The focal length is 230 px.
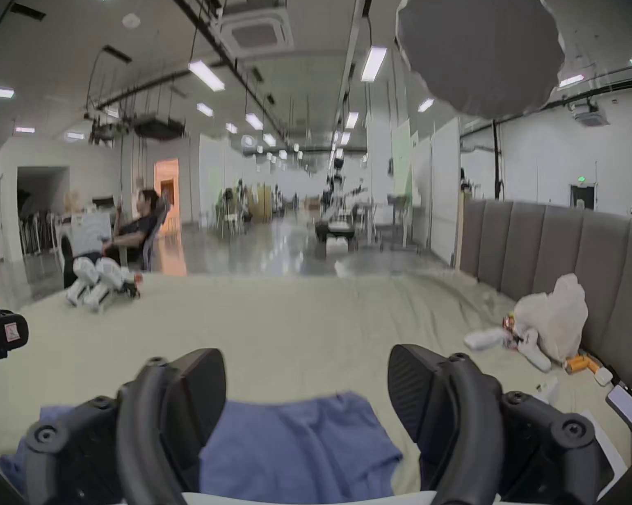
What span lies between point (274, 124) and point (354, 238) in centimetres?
528.8

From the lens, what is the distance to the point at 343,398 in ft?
1.215

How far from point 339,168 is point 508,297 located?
12.551ft

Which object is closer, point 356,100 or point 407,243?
point 407,243

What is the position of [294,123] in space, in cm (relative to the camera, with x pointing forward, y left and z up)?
(708.1, 72.2, 436.2)

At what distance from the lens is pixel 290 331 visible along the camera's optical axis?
602 mm

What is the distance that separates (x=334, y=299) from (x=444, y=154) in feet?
9.010

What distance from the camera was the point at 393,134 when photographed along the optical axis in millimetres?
5356

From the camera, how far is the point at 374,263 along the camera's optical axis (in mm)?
3004

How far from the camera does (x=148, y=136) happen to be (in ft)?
17.735

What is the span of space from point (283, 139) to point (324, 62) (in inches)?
114.12

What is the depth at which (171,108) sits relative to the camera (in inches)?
211.31

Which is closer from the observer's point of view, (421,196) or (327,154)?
(421,196)

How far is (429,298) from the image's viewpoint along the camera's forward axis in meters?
0.751

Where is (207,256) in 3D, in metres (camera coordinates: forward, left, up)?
(3.670, 1.827, -0.071)

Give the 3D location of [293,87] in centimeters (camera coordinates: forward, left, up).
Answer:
(604.8, 68.3, 515.2)

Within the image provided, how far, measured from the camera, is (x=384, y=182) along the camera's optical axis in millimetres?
5515

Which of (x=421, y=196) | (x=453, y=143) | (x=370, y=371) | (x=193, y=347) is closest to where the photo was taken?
(x=370, y=371)

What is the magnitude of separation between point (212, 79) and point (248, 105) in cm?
284.0

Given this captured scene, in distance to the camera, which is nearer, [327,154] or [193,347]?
[193,347]

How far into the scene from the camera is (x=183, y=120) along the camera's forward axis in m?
5.836

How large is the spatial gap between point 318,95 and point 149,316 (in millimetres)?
7814

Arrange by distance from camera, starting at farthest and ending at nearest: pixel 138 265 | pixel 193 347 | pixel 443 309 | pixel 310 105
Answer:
pixel 310 105 > pixel 138 265 > pixel 443 309 > pixel 193 347
